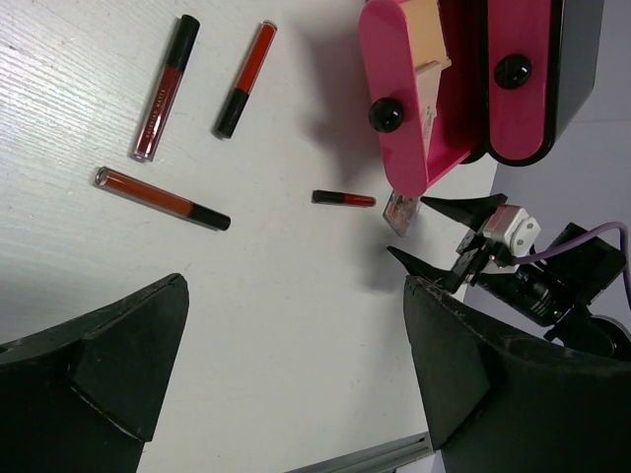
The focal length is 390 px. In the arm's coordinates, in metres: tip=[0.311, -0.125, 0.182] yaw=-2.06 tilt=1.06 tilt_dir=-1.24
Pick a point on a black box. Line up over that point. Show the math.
Black box: pixel (577, 59)
Where the gripper would land: (107, 234)
Gap right in the image ≈ 0.381 m
Gap up in the image ≈ 0.147 m
Image right, in the arm's axes = (cos(yaw), sin(yaw)) = (cos(-2.06), sin(-2.06)) = (-0.470, -0.883)
Image up, in the arm's axes = (-sin(yaw), cos(yaw)) = (0.883, -0.470)
Move = gap right × image right + gap up × image up = 0.381 × (-0.470, -0.883) + 0.147 × (0.883, -0.470) = (-0.049, -0.406) m
New position = tip + move = (0.311, -0.125) + (-0.049, -0.406) = (0.262, -0.531) m
Length of the move = √((-0.049)² + (-0.406)²) = 0.409 m
Lined up before moving (within 0.02 m)? 0.409 ≥ 0.02, so no
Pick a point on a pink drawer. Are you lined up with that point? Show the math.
Pink drawer: pixel (404, 99)
Where the gripper would land: (107, 234)
Gap right in the image ≈ 0.221 m
Gap up in the image ≈ 0.100 m
Image right, in the arm's axes = (cos(yaw), sin(yaw)) = (cos(-2.06), sin(-2.06)) = (-0.470, -0.883)
Image up, in the arm's axes = (-sin(yaw), cos(yaw)) = (0.883, -0.470)
Move = gap right × image right + gap up × image up = 0.221 × (-0.470, -0.883) + 0.100 × (0.883, -0.470) = (-0.016, -0.242) m
New position = tip + move = (0.311, -0.125) + (-0.016, -0.242) = (0.295, -0.367) m
Length of the move = √((-0.016)² + (-0.242)²) = 0.243 m
Lined up (within 0.02 m)? 0.243 ≥ 0.02, so no
